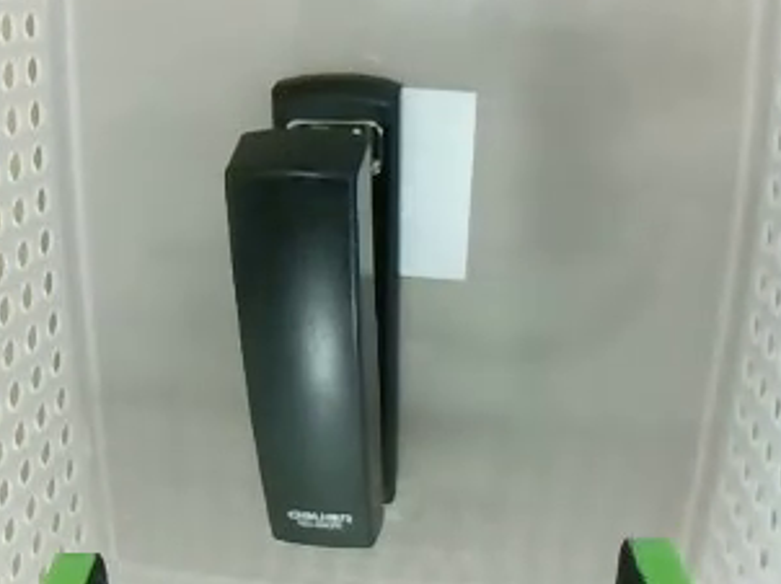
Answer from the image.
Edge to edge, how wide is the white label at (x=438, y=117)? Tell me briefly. roughly 18 millimetres
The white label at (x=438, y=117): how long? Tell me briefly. My estimate is 49 millimetres.
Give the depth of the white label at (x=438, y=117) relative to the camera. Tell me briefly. It's about 236 millimetres away.
